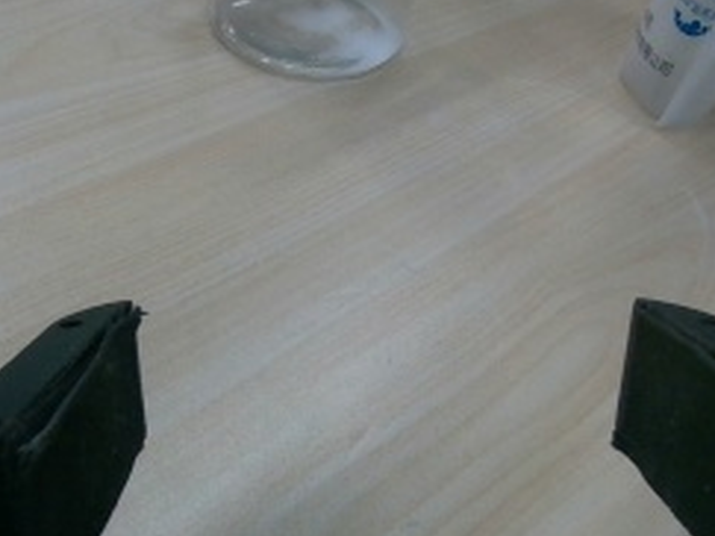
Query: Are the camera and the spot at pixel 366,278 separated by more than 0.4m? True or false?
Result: False
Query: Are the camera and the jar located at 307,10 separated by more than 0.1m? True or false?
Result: True
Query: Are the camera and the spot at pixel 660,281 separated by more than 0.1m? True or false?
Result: True
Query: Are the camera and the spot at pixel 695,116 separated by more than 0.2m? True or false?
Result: True
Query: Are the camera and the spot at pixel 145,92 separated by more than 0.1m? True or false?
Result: True
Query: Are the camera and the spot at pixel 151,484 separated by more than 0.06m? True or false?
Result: True
